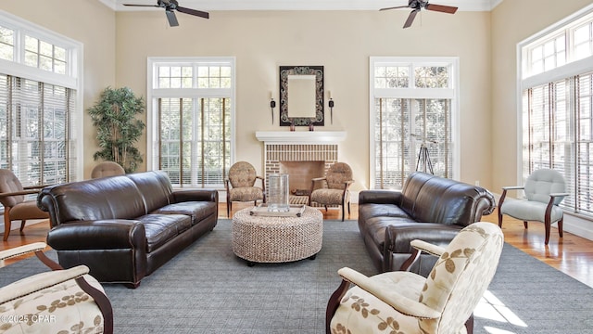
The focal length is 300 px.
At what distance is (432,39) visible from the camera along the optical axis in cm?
605

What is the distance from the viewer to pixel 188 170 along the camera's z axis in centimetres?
636

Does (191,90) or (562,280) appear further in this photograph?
(191,90)

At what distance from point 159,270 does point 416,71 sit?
228 inches

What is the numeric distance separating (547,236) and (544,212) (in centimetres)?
27

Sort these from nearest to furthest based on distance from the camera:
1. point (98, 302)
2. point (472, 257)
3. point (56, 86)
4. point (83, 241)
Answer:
point (472, 257), point (98, 302), point (83, 241), point (56, 86)

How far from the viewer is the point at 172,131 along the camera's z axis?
633cm

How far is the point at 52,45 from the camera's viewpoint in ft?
16.3

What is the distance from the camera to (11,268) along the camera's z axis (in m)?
2.93

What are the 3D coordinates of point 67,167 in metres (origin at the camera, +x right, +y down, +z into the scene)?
(-3.97, 0.01, 5.23)

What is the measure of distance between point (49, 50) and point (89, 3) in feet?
4.33

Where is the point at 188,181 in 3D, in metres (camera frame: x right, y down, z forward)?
(-2.28, 0.30, 6.38)

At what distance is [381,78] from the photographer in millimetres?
6188

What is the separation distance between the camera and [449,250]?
111cm

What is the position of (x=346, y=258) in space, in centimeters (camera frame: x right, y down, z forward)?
(52, 95, 314)

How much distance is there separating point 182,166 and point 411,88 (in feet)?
16.4

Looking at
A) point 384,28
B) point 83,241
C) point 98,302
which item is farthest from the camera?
point 384,28

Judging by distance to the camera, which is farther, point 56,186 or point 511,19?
point 511,19

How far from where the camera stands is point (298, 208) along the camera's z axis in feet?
11.4

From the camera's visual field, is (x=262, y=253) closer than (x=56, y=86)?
Yes

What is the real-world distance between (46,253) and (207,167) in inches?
129

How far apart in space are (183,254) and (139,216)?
0.64m

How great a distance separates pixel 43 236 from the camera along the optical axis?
404cm
